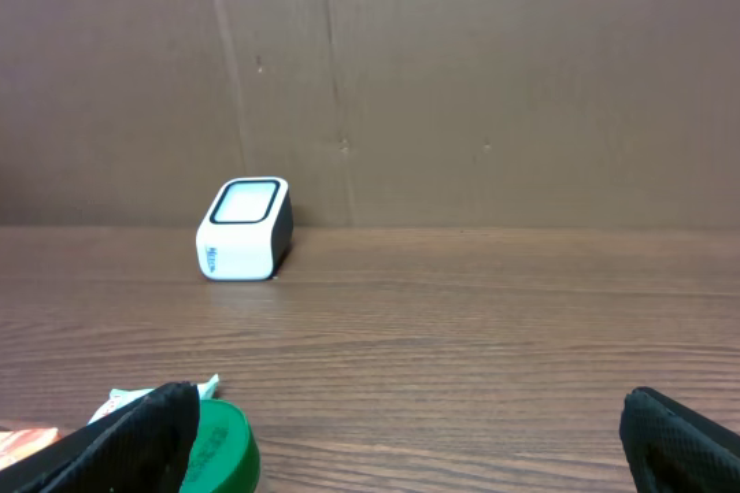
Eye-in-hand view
What lateral offset separates the green-lidded jar @ (225,453) from the gripper's fingertips (centimeters)? Positive means left.
=> +8.7
In the wrist camera's image, what's the vertical gap between the green-lidded jar @ (225,453) and the gripper's pointing direction (centimeters)? Positive means up.
=> -10.3
How far should the end effector advance along its axis to be level with the green-lidded jar @ (225,453) (centimeters)?
=> 7.5
